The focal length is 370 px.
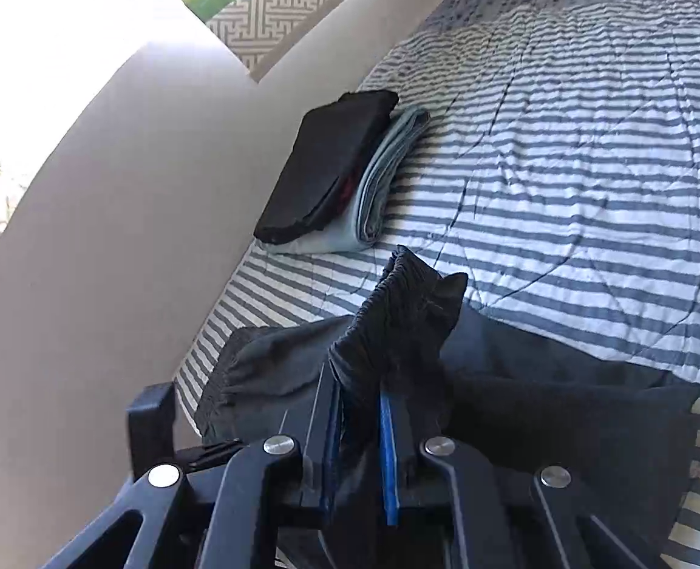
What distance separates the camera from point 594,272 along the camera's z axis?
0.869 ft

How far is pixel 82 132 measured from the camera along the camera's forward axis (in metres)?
0.480

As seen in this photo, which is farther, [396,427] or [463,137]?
[463,137]

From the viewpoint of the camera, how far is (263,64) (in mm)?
600

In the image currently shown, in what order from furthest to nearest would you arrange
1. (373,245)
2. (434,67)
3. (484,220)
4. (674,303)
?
(434,67) > (373,245) > (484,220) > (674,303)

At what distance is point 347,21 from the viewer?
738mm

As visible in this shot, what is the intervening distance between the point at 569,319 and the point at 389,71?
0.715 meters

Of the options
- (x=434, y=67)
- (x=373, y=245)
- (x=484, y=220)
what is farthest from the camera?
(x=434, y=67)

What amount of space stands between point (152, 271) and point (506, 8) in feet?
3.031

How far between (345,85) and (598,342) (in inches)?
30.24

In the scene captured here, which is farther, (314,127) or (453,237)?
(314,127)

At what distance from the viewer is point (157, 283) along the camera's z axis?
625mm

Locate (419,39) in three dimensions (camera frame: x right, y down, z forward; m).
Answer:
(0.162, -0.575, 0.737)

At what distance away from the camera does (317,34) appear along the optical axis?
701mm

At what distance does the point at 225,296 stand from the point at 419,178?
40.2cm

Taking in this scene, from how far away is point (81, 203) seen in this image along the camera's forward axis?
1.668 feet

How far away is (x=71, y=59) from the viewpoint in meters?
0.431

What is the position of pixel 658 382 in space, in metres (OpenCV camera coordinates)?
(0.202, 0.066, 0.178)

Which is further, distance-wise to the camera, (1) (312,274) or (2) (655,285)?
(1) (312,274)

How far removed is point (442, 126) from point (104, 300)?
635 millimetres

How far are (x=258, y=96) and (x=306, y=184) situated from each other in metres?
0.305

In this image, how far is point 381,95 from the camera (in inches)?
19.97

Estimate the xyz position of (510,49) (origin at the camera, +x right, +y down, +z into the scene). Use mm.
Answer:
(277, -404, 511)
